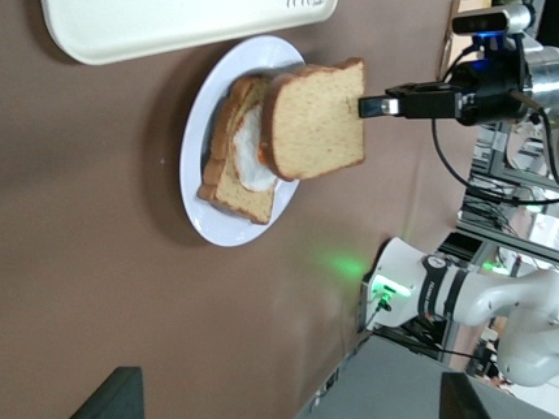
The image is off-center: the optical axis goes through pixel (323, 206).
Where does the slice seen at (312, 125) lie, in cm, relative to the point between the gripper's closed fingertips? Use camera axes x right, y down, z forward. (-0.1, -14.5, 35.9)
